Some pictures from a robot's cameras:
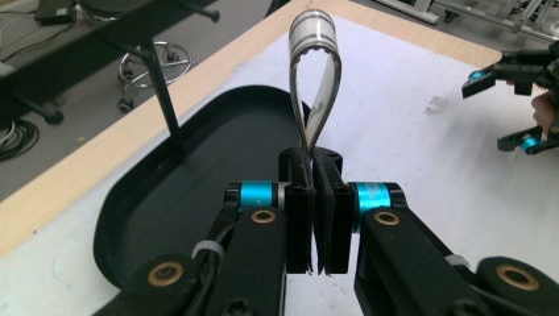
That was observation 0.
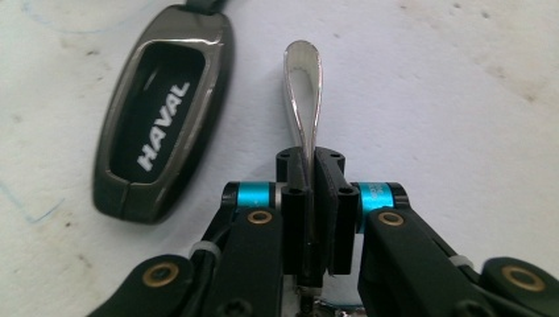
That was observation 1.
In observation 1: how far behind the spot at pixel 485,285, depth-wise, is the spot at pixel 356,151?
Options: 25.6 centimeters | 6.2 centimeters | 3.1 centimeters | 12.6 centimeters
6.2 centimeters
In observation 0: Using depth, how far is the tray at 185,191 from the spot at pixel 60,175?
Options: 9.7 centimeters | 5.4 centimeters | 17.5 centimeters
17.5 centimeters
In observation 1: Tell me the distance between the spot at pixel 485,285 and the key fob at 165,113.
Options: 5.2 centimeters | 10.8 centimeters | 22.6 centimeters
10.8 centimeters
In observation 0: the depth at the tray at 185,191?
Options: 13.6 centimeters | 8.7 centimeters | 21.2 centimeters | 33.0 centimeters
33.0 centimeters
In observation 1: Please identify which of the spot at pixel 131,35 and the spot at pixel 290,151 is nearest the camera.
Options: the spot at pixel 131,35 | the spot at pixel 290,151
the spot at pixel 290,151
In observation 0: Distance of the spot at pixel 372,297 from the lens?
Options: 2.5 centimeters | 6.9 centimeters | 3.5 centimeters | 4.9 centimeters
6.9 centimeters
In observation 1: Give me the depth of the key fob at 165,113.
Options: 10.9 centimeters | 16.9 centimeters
10.9 centimeters
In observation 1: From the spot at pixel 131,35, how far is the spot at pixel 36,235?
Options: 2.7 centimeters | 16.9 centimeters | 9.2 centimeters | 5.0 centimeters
9.2 centimeters
